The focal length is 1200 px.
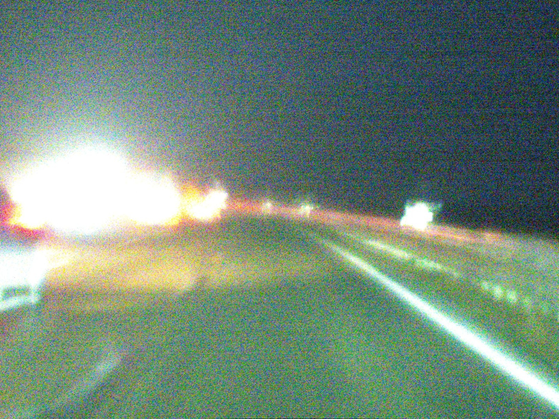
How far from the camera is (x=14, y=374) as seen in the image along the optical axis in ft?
34.0

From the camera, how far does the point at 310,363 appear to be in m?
11.3

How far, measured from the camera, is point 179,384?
9.72 m

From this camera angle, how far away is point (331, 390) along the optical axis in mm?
9715

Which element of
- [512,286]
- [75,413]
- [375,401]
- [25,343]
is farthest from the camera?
[512,286]

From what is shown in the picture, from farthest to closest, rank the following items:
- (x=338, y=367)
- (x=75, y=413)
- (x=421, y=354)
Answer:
(x=421, y=354) → (x=338, y=367) → (x=75, y=413)

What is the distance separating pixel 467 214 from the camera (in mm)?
25429

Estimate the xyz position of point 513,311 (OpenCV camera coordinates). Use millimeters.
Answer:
(3008, 1311, 15370)

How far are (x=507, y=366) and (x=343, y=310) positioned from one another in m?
5.33

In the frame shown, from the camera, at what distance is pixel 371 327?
48.1ft

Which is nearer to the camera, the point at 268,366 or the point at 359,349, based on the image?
the point at 268,366

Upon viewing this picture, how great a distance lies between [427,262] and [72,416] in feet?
61.3

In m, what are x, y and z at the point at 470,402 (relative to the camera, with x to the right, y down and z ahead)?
(1.46, 1.47, 9.13)

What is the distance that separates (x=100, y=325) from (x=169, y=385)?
473 centimetres

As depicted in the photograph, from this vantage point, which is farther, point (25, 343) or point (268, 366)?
point (25, 343)

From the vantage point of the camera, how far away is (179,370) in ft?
34.6

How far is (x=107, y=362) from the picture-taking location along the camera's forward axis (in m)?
11.2

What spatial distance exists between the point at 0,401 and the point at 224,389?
1778 mm

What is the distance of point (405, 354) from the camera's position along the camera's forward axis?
11.8 metres

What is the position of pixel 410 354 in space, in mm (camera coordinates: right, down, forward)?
(1306, 1432, 11918)

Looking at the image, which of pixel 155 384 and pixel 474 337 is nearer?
pixel 155 384

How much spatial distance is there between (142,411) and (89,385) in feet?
3.71

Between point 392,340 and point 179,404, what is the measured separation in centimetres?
462
